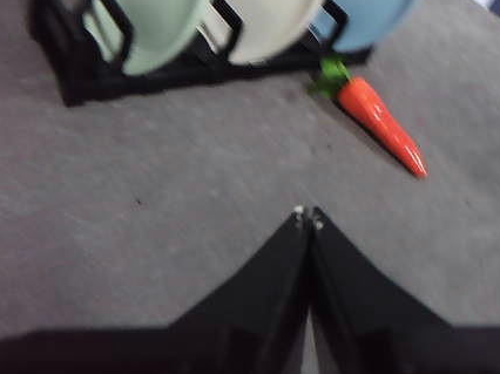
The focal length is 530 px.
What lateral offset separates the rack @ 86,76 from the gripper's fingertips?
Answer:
left: 0.205 metres
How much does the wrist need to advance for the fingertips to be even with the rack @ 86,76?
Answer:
0.362 metres
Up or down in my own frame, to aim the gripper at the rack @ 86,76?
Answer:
down
